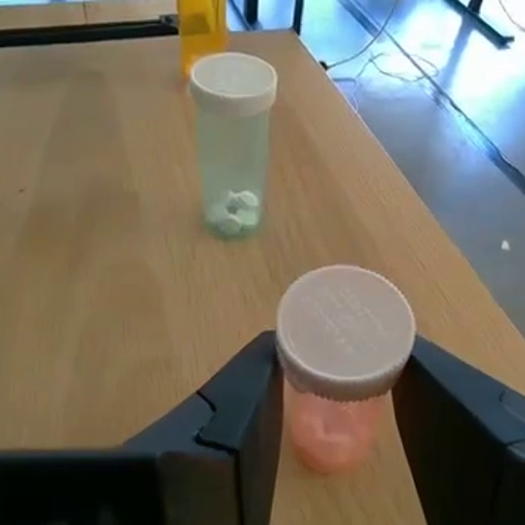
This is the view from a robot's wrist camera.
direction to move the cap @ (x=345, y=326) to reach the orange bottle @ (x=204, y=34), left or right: left
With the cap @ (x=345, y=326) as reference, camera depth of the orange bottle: farther.
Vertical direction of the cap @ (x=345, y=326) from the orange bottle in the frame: down
